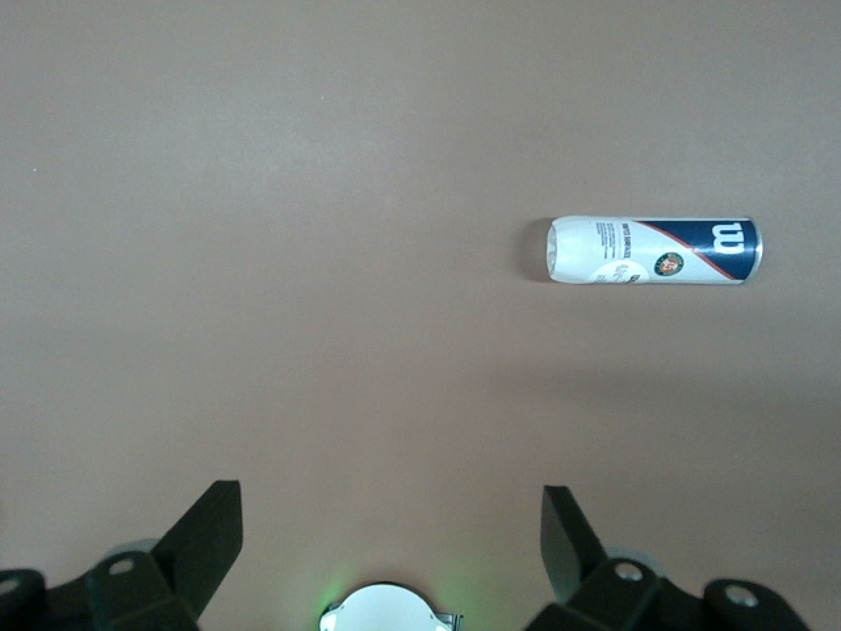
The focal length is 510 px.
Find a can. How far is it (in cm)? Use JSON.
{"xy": [666, 250], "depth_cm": 53.2}
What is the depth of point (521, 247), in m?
0.612
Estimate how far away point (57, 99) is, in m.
0.603
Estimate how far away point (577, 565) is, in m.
0.115
